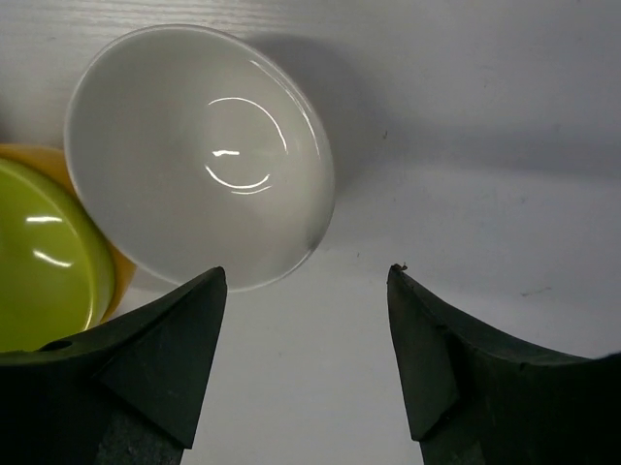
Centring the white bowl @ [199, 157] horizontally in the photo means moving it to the right.
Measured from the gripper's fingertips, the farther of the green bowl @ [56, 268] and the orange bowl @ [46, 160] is the green bowl.
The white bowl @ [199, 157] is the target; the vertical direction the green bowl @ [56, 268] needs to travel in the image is up.
